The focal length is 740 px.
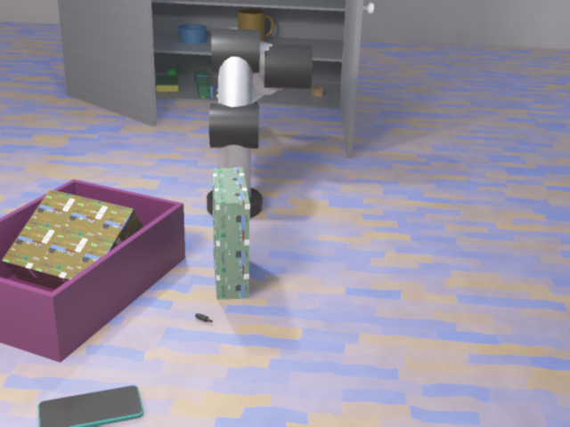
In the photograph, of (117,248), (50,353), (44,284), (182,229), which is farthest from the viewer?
(182,229)

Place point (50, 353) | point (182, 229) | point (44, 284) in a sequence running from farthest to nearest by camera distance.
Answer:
point (182, 229) → point (44, 284) → point (50, 353)

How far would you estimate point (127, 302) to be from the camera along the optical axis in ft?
4.266

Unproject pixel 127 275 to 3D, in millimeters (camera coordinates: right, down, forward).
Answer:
(-273, 108, 1283)

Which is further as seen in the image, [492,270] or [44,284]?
[492,270]

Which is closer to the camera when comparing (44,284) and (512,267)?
(44,284)

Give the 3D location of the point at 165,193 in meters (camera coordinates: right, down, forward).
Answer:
(-0.284, -0.048, 1.751)

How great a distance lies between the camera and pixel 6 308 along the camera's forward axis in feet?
3.786

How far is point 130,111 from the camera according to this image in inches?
88.05

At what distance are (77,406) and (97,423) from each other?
4.9 centimetres

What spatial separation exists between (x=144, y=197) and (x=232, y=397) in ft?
1.645

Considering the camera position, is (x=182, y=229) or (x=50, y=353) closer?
(x=50, y=353)

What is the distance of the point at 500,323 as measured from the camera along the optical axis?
4.234 ft

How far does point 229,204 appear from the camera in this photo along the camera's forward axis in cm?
125.4

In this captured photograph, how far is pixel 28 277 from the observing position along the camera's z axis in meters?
1.338

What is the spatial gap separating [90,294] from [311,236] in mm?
538

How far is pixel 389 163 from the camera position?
1976 mm

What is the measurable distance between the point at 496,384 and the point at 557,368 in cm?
11.9

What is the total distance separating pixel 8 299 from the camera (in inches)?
45.04

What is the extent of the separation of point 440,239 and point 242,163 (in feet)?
1.494

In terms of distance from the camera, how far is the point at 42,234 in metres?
1.339

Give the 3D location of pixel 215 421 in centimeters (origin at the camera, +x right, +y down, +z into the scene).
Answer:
(-9.8, 29.4, 104.2)

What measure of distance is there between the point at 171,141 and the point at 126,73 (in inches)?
11.41
